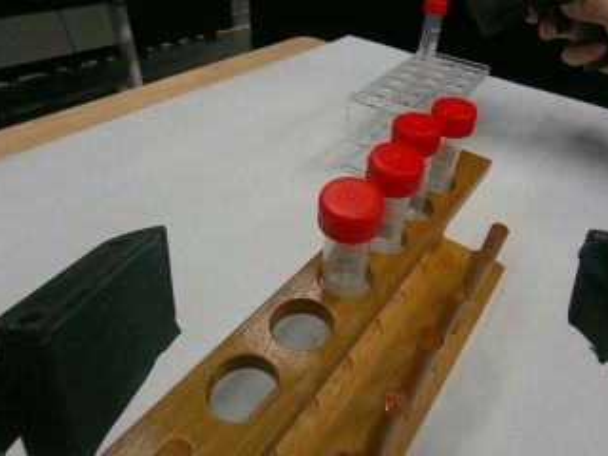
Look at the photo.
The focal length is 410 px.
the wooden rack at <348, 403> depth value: 19.8 cm
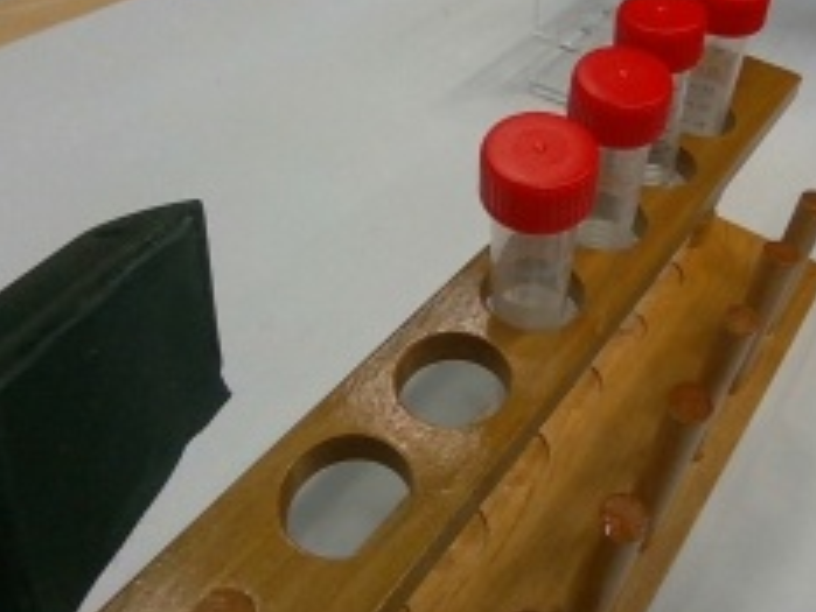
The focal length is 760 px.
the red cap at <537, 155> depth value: 13.1 cm
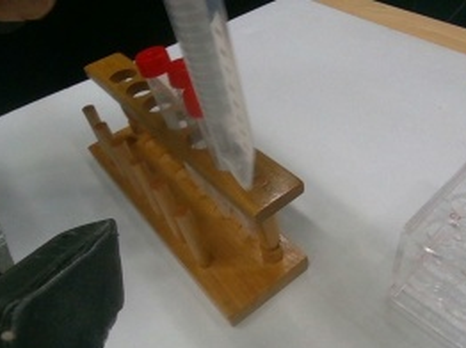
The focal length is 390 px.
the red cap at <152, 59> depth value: 23.0 cm
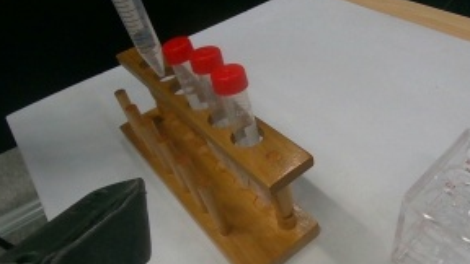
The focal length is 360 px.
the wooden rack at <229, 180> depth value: 30.7 cm
